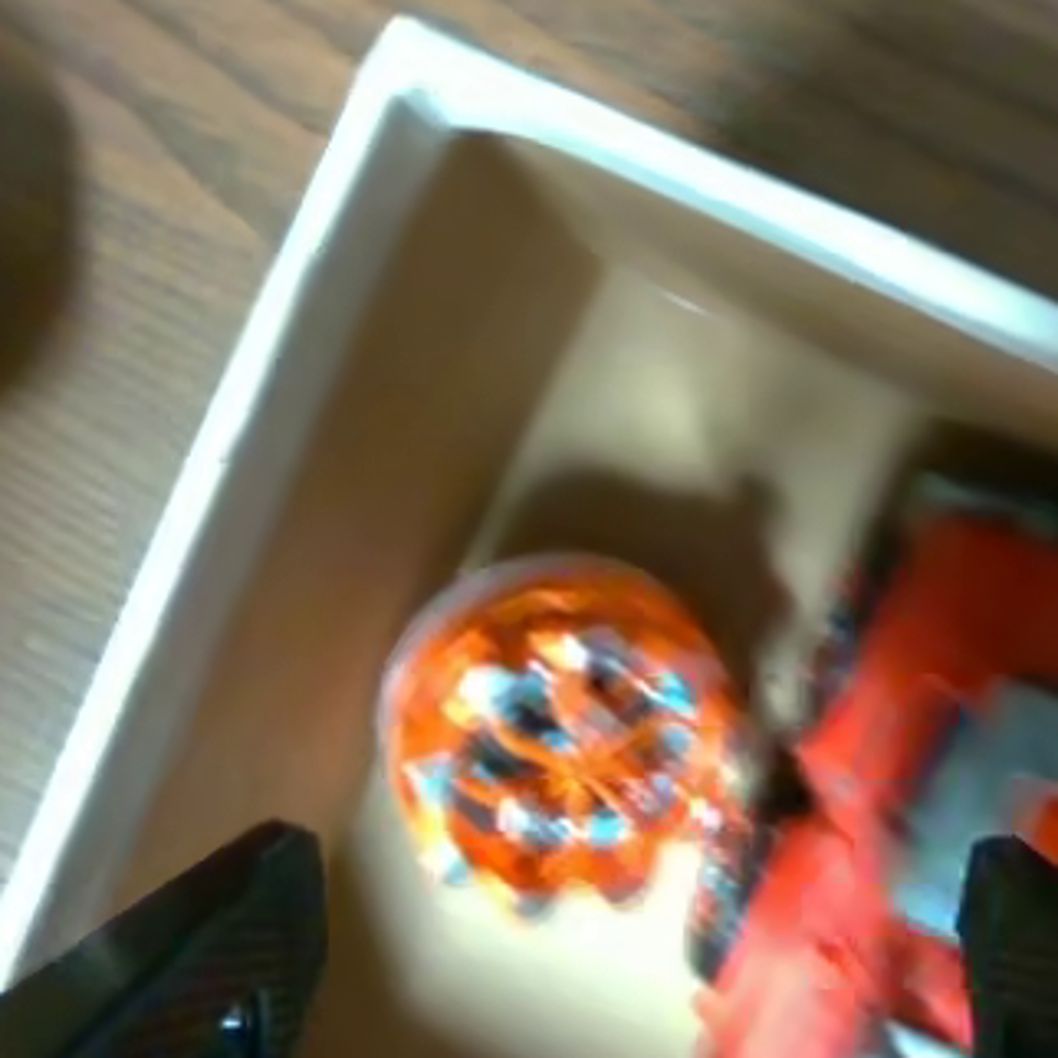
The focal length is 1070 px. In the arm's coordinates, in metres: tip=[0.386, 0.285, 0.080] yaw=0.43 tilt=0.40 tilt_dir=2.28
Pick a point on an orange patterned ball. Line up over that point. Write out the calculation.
Orange patterned ball: at (563, 727)
Going straight down, the gripper lands at: (685, 743)
Offset right in the image ≈ -0.018 m
Offset up in the image ≈ 0.003 m
Image right, in the arm's axes = (cos(yaw), sin(yaw)) = (cos(0.43), sin(0.43)) = (0.909, 0.417)
Image up, in the arm's axes = (-sin(yaw), cos(yaw)) = (-0.417, 0.909)
Move = offset right * image right + offset up * image up = -0.018 * (0.909, 0.417) + 0.003 * (-0.417, 0.909) = (-0.018, -0.005) m
Goal = tip + move = (0.386, 0.285) + (-0.018, -0.005) = (0.368, 0.280) m
Distance to move = sqrt((-0.018)^2 + (-0.005)^2) = 0.019 m
Lined up before the move (within 0.02 m)? 0.019 < 0.02, so yes
